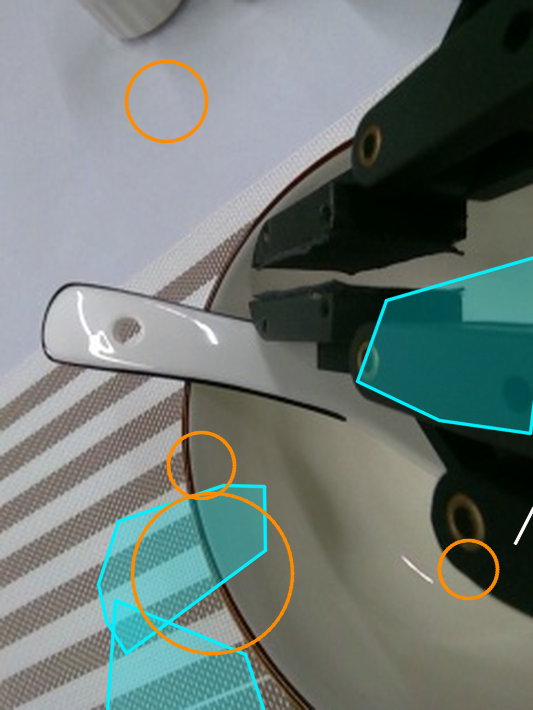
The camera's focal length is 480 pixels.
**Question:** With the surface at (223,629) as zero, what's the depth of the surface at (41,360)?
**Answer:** ~67 mm

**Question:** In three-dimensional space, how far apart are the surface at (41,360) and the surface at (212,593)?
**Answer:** ~137 mm

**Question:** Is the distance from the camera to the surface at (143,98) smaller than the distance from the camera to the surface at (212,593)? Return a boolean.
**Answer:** false

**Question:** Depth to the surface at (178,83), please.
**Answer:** ~229 mm

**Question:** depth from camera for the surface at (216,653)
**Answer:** ~167 mm

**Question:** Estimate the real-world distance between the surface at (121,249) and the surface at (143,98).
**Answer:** ~83 mm

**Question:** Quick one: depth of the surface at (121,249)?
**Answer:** ~225 mm

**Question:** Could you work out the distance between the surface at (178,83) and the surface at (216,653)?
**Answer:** ~244 mm

